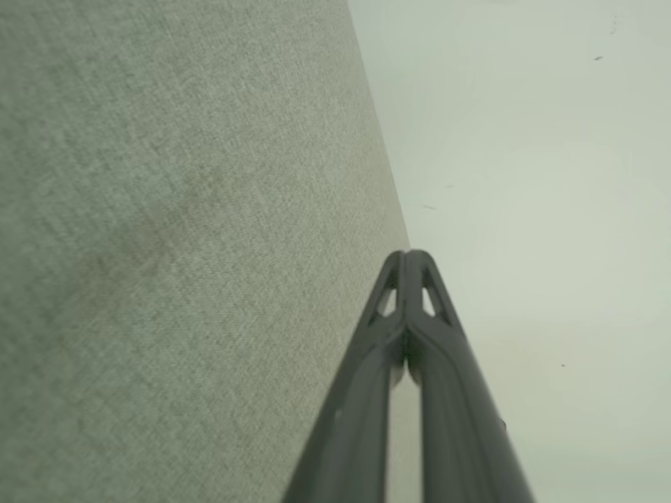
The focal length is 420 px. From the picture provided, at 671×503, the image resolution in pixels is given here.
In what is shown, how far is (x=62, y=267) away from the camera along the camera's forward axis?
0.107 m

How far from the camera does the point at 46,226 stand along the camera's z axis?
104 mm

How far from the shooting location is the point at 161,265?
0.438 ft

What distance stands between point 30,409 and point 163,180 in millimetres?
68

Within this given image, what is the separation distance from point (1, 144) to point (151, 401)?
0.077 metres

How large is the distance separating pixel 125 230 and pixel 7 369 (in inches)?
1.66

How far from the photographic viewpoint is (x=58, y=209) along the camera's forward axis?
0.107 metres

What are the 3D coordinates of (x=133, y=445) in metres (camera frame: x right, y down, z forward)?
(-0.055, 0.053, 0.124)

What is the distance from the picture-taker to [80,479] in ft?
0.362

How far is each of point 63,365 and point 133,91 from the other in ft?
0.248

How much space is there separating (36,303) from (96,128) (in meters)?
0.046

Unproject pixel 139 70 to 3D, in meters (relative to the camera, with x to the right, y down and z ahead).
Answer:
(-0.058, -0.054, 0.127)

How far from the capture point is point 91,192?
11.4 centimetres

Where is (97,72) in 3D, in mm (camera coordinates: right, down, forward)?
(-63, -48, 115)

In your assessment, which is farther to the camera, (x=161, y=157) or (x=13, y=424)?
(x=161, y=157)

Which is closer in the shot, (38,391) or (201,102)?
(38,391)

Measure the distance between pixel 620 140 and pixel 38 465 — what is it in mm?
470

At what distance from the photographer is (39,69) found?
0.333ft

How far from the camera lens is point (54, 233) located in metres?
0.106

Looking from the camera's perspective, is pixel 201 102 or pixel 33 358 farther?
pixel 201 102

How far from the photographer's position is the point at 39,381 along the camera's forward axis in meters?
0.102
